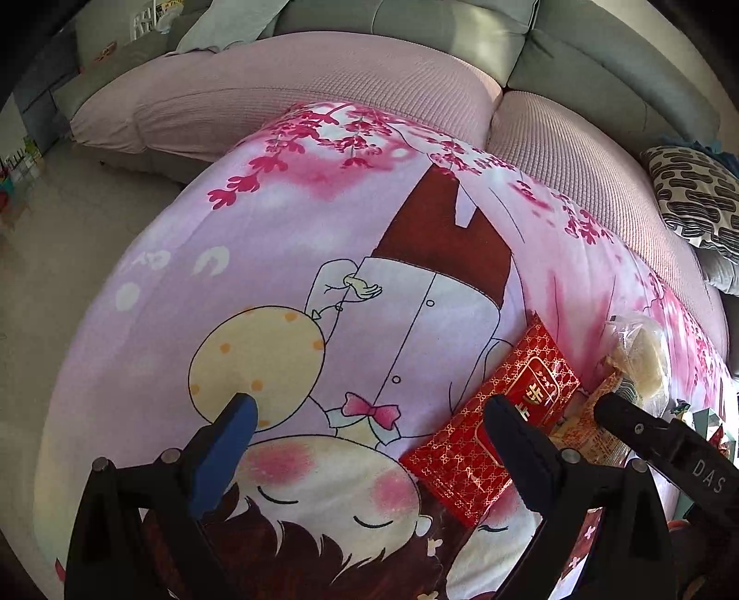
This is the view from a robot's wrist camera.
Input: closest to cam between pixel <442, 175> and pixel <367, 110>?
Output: Pixel <442, 175>.
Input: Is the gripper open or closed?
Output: The gripper is open.
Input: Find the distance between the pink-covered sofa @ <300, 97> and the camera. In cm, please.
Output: 29.6 centimeters.
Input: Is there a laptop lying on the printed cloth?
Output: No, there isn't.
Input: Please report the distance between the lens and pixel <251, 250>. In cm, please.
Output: 14.6 centimeters.
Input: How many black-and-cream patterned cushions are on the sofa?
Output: There is one black-and-cream patterned cushion.
